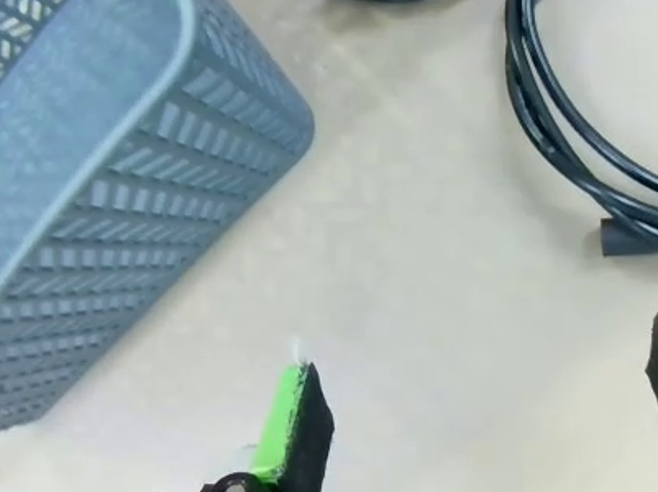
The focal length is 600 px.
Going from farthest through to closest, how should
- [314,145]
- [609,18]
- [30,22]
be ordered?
[30,22] → [314,145] → [609,18]

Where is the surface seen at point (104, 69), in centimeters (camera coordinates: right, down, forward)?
(-13.8, -10.4, 33.4)

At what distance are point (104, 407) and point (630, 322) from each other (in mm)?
287

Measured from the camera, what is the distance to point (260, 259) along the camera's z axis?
295 millimetres

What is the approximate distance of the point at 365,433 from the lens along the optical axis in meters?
0.273

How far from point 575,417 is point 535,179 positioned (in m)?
0.108

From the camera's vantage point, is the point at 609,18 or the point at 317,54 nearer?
the point at 609,18

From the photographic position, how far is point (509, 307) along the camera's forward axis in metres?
0.252

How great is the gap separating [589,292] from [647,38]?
120 mm

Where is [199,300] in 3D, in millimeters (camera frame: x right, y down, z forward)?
(-68, 29, 306)

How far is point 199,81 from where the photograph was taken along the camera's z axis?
179 mm

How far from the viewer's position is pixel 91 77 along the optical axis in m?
0.338

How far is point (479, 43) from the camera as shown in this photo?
0.851 feet

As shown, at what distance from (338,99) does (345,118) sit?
0.035 feet

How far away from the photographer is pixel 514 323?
0.824ft

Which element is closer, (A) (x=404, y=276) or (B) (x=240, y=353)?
(A) (x=404, y=276)

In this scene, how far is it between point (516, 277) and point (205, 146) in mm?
142

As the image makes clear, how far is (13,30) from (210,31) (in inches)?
9.77

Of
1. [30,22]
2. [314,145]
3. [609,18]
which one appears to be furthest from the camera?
[30,22]

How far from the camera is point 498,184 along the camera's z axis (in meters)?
0.256

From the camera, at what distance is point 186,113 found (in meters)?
0.188

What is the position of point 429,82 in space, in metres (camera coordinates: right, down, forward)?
(0.046, -0.076, 0.268)

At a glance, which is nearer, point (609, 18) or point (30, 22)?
point (609, 18)
